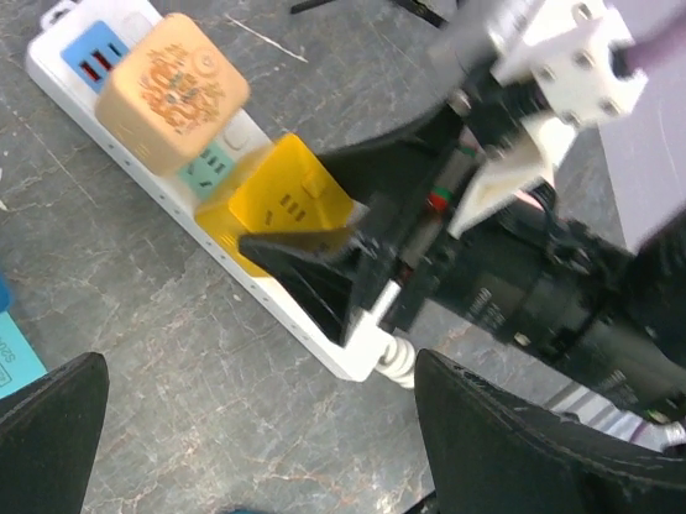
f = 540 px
To move the view from the beige cube plug @ (x=174, y=93) over to the yellow plug @ (x=281, y=197), should the frame pan left or right?
right

To swap the beige cube plug @ (x=174, y=93) and the yellow plug @ (x=281, y=197), which way should someone at the camera slide the yellow plug @ (x=281, y=197), right or left?
left

Were the photo printed and hung upside down on a wall, which of the beige cube plug @ (x=174, y=93) or the yellow plug @ (x=281, y=197) would be seen nearer the ceiling?
the yellow plug

